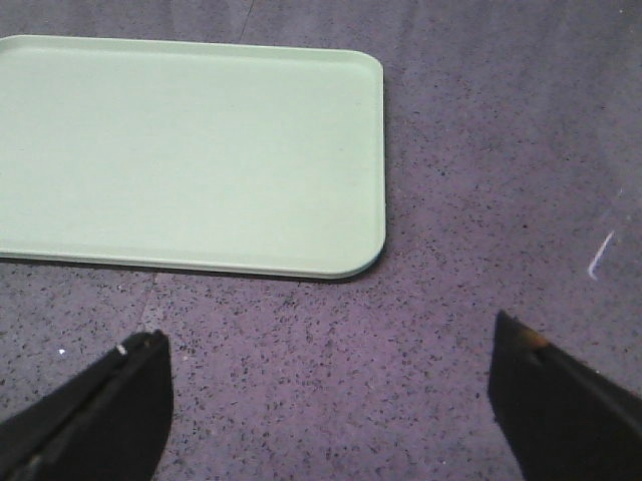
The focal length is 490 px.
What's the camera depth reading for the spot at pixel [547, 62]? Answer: Roughly 48.0 cm.
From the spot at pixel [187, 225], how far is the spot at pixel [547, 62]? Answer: Roughly 37.8 cm.
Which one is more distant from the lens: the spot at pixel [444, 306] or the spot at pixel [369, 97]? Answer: The spot at pixel [369, 97].
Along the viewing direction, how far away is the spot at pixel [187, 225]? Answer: Roughly 32.8 cm.
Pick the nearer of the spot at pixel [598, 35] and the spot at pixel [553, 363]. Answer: The spot at pixel [553, 363].
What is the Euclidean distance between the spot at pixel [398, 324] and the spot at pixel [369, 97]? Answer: Roughly 22.8 cm.
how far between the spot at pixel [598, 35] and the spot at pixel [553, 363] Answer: Roughly 54.5 cm.
